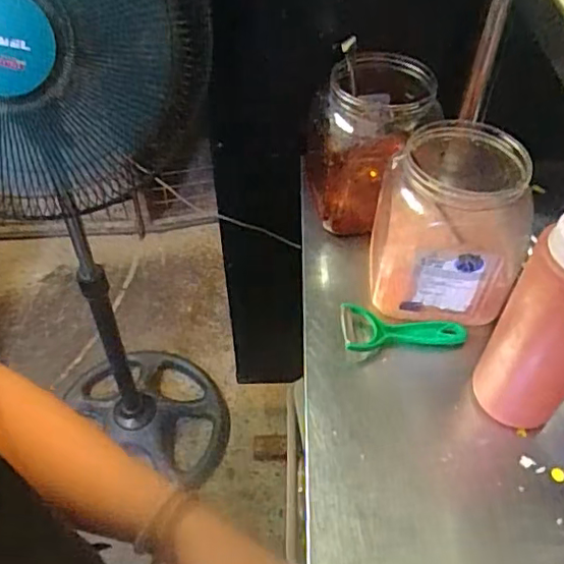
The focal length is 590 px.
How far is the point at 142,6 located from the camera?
27.35 inches

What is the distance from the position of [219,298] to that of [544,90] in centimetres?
111.4

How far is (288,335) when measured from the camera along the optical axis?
1.21m

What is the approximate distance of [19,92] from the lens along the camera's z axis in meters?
0.58

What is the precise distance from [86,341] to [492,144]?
46.97 inches

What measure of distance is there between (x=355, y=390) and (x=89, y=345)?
1.07 m

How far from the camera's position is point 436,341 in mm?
624

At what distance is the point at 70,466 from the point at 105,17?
601 millimetres

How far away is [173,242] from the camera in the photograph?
1793mm

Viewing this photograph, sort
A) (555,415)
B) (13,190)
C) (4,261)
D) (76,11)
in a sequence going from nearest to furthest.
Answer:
(555,415) < (13,190) < (76,11) < (4,261)

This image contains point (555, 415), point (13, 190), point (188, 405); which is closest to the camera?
point (555, 415)

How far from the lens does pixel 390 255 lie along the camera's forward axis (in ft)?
2.03

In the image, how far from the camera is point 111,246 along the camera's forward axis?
1742 millimetres

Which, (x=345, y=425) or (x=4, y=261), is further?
(x=4, y=261)

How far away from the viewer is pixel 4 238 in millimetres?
1692

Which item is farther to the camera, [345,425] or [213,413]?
[213,413]

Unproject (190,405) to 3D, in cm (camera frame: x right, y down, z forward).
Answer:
(-21.9, 29.7, 143.0)

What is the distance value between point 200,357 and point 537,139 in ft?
3.27

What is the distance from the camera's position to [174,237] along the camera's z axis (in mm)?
1798

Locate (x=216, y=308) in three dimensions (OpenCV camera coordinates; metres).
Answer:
(-0.181, 0.074, 1.633)

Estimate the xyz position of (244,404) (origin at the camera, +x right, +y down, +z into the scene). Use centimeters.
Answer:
(-9.2, 30.2, 146.9)

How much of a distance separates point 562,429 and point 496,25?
45.5cm
